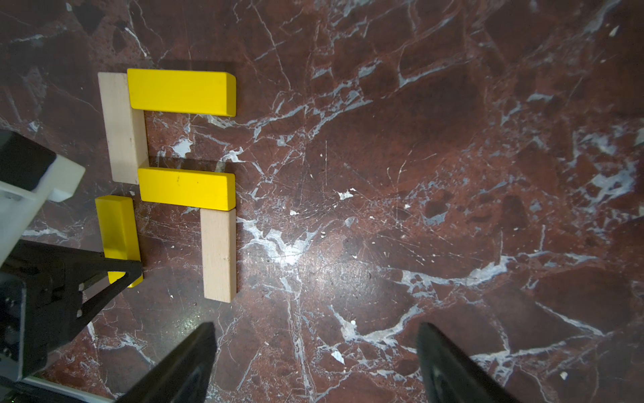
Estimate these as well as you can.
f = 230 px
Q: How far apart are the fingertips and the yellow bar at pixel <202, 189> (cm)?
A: 16.0 cm.
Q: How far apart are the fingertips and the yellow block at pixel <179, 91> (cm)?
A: 19.8 cm.
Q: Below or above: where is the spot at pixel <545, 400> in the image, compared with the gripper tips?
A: Below.
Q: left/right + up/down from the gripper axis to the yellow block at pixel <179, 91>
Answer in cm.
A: Left: 11.4 cm, up: 8.0 cm.
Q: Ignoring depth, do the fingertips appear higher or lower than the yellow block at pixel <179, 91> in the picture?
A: Lower.
